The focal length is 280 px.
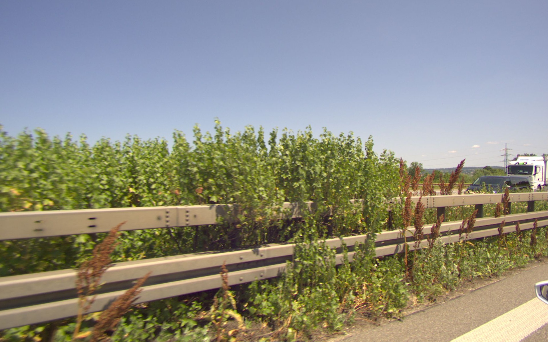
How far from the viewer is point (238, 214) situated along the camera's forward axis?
2.91 m

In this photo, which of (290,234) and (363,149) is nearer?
(290,234)

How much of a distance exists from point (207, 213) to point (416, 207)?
336 centimetres

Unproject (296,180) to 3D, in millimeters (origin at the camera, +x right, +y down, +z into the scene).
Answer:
(238, 81, 3351)

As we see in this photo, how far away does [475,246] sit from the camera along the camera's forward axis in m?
5.13

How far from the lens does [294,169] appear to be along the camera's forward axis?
3297 mm

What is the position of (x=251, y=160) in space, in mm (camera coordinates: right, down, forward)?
(-269, -133, 3051)

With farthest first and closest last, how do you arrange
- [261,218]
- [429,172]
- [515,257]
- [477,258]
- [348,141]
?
[429,172], [515,257], [477,258], [348,141], [261,218]

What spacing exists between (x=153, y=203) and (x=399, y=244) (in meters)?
3.17

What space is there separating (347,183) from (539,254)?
461cm

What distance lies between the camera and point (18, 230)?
202 cm

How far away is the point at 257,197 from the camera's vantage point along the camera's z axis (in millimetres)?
2724

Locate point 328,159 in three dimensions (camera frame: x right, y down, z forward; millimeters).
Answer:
(599, -146, 3196)

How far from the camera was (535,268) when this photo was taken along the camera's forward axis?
4.61m

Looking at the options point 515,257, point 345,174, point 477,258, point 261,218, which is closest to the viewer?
point 261,218

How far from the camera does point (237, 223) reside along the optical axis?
275cm

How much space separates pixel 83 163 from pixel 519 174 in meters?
40.2

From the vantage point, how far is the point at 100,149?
3524mm

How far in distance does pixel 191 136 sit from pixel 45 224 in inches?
54.4

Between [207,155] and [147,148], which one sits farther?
[147,148]

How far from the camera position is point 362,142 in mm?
4199

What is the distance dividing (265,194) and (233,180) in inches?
13.9

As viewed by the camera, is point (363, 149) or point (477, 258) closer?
point (363, 149)
